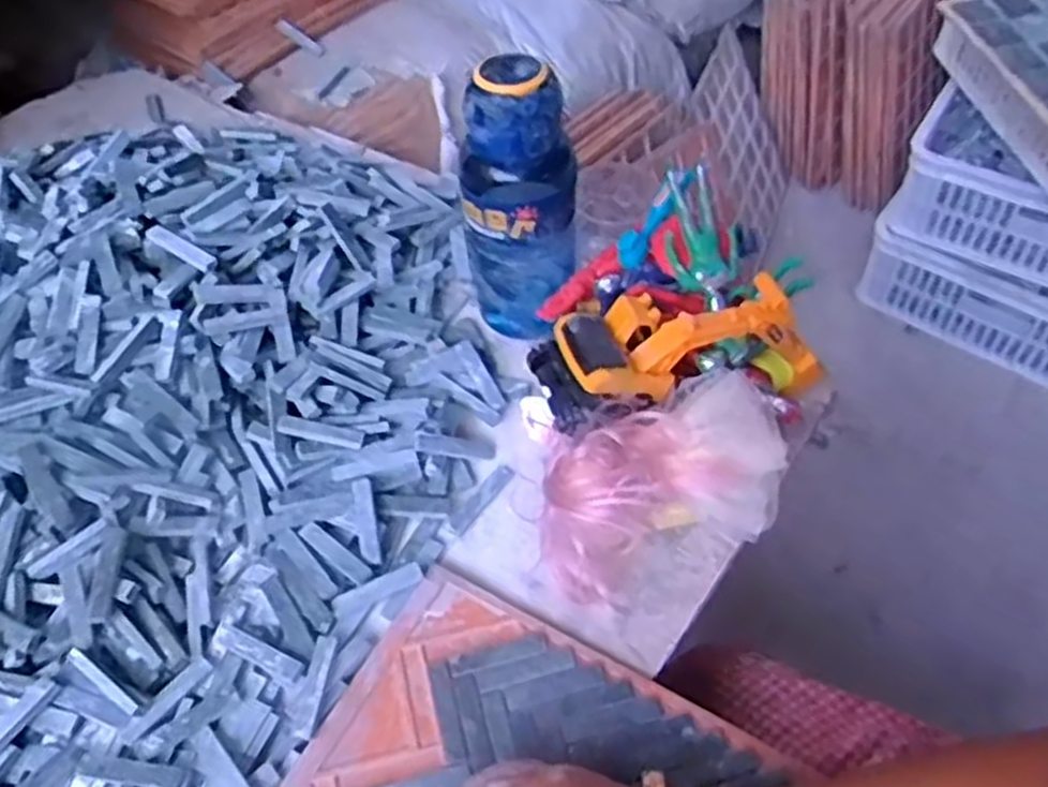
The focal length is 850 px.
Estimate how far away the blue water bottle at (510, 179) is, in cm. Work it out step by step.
Endpoints: (517, 52), (517, 338)
Real size ≈ 22.7 cm
Apparent size = 338 - 52 = 286 px
Distance = focal length · real size / apparent size = 850 · 22.7 / 286 = 67.5 cm
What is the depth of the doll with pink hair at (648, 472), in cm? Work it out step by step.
Endpoints: (540, 538), (783, 438)
Real size ≈ 17.9 cm
Apparent size = √((783 - 540)² + (538 - 438)²) = 263 px
Distance = focal length · real size / apparent size = 850 · 17.9 / 263 = 57.9 cm
